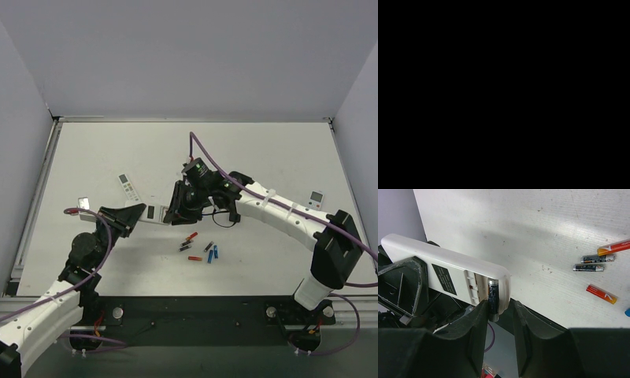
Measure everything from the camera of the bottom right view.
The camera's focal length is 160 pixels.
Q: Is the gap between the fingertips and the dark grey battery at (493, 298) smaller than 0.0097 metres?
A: no
